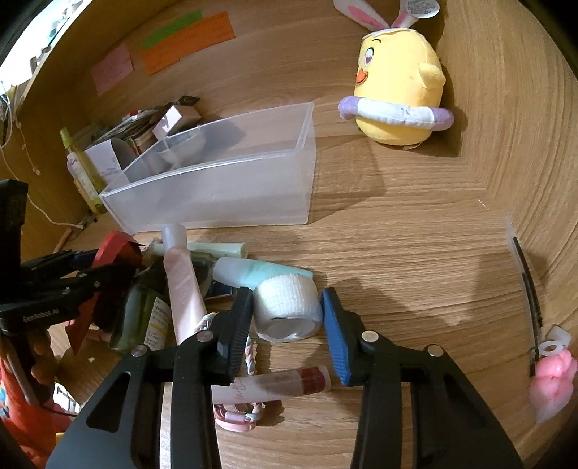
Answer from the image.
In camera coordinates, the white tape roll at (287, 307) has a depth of 0.10 meters.
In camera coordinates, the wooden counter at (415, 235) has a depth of 0.16 meters.
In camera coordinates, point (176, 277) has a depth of 0.14 meters.
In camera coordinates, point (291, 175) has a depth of 0.16 meters.
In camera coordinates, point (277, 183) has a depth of 0.17 meters.
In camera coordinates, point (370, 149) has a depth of 0.28 meters.
